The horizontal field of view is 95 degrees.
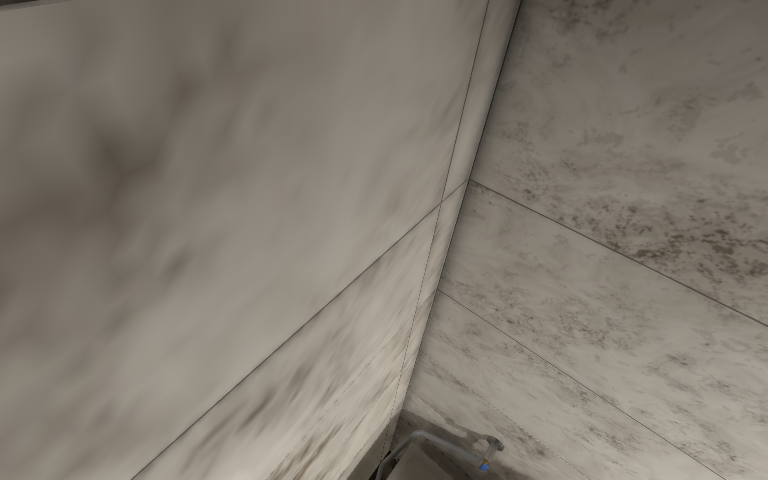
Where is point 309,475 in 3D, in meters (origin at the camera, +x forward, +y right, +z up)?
(0.728, -0.154, -0.486)

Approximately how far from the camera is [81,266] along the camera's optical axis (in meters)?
0.16

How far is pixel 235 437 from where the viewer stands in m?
0.37

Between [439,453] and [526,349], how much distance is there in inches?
36.36

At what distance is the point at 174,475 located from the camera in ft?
1.04

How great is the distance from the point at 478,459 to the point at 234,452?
35.53 inches

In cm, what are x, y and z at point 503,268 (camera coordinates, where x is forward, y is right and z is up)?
(61.4, 20.8, -5.0)

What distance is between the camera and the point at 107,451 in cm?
23.5

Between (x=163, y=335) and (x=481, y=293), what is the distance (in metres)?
0.57

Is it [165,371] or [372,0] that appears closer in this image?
[372,0]

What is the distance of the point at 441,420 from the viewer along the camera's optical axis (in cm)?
117.9

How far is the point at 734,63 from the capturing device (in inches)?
12.02

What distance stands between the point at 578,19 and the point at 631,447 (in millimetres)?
728

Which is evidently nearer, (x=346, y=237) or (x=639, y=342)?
(x=346, y=237)

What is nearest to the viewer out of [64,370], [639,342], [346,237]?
[64,370]

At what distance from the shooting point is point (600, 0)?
339mm

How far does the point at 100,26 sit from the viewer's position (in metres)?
0.13

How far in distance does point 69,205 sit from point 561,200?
49.7 cm

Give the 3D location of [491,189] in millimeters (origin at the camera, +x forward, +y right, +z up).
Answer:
(541, 165, 77)

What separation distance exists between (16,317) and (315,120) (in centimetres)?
17.8

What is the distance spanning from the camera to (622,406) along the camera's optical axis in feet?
2.01

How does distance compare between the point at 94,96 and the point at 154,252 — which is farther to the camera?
the point at 154,252

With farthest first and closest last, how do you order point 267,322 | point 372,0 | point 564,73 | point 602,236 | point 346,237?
point 602,236
point 564,73
point 346,237
point 267,322
point 372,0
